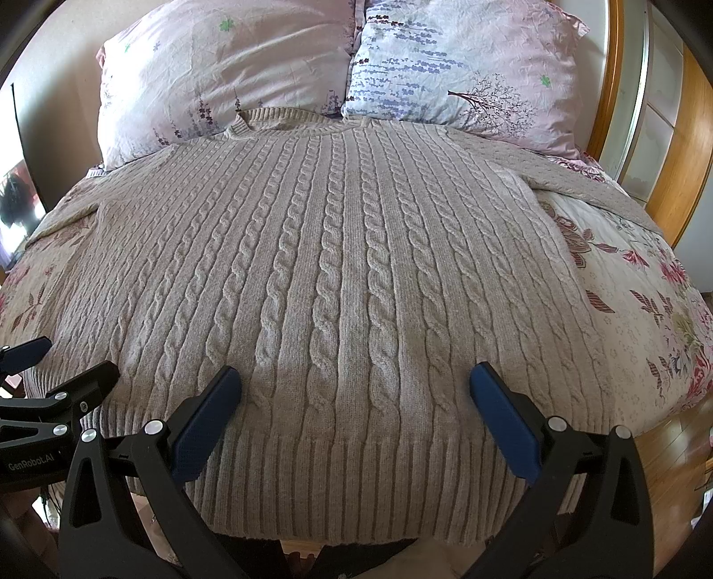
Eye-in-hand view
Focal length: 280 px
(1) Please estimate how far point [515, 163] lies from point [379, 359]. Answer in centimeters.
Solution: roughly 30.7 centimetres
(2) Point [515, 163] vs point [193, 290], which is nearer the lens?
Solution: Point [193, 290] is in front.
(3) How far is point [379, 359] from me, looking through this camera? Answer in centimeters.
Solution: Looks like 11.3 centimetres.
(4) Which one is closer to the lens, point [474, 282] or point [306, 155], in this image?
Solution: Point [474, 282] is in front.
(5) What distance separates point [243, 457] from the camera? Answer in centimeters.
Solution: I'd say 8.7 centimetres.
(6) depth from camera for point [257, 302]
Answer in centimeters.
Solution: 13.3 centimetres or so.
